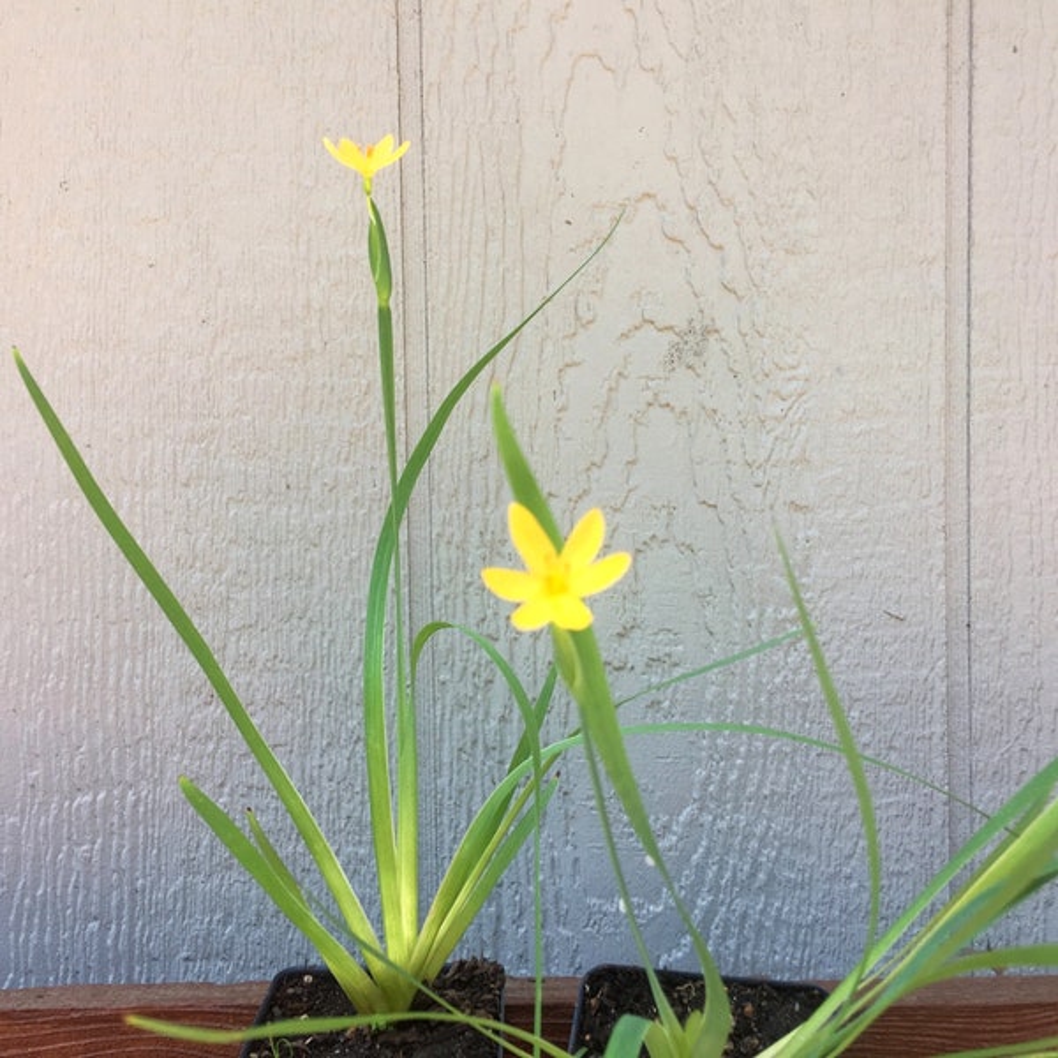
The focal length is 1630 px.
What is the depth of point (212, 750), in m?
0.71
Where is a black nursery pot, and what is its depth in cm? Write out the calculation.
Location: (686, 997)
Endpoints: (577, 1004), (817, 1007)
Apparent size = sqrt((817 - 577)^2 + (1007 - 1004)^2) = 240 px
Actual size: about 8.8 cm
Depth = focal length * actual size / apparent size = 1630 * 8.8 / 240 = 59.8 cm
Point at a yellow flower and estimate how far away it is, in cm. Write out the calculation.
Location: (556, 572)
Endpoints: (499, 596), (625, 552)
Apparent size = sqrt((625 - 499)^2 + (596 - 552)^2) = 133 px
Actual size: about 3.4 cm
Depth = focal length * actual size / apparent size = 1630 * 3.4 / 133 = 41.7 cm
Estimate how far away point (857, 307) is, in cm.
69.6
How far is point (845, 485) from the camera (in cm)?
70.2
